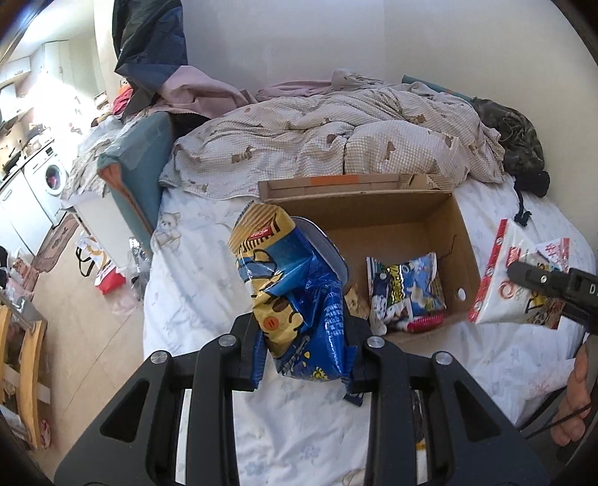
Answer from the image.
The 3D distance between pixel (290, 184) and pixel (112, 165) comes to 38.0 cm.
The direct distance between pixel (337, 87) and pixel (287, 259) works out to 139.6 cm.
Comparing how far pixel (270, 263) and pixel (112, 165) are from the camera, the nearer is pixel (270, 263).
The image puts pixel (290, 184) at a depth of 44.0 cm.
